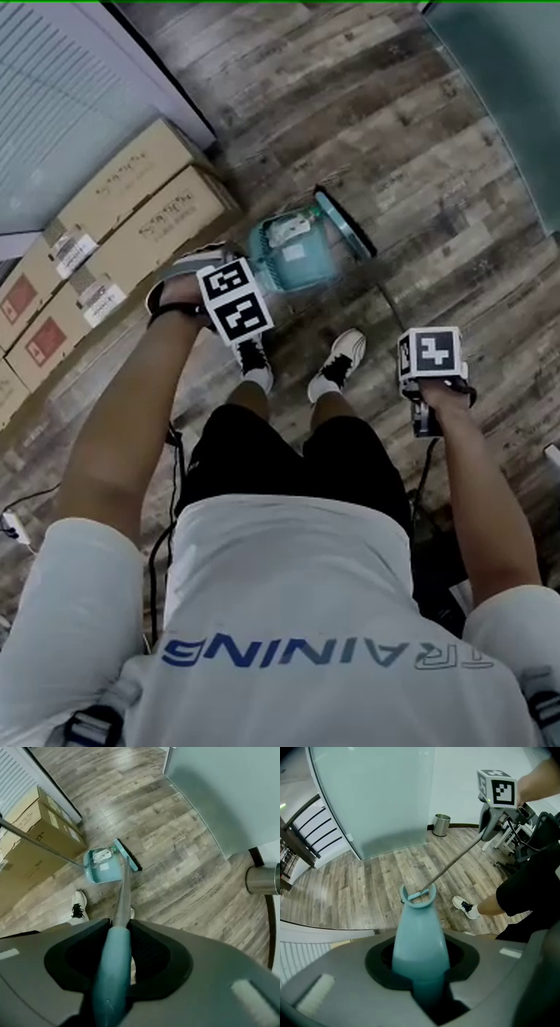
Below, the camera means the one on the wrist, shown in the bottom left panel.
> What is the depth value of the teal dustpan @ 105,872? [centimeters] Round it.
69 cm
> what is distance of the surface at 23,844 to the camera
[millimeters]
257 mm
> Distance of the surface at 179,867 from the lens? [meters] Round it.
0.73 m
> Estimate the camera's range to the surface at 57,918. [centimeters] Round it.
70 cm
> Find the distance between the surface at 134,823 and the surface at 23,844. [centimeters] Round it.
69 cm
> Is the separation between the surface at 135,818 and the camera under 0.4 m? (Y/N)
N
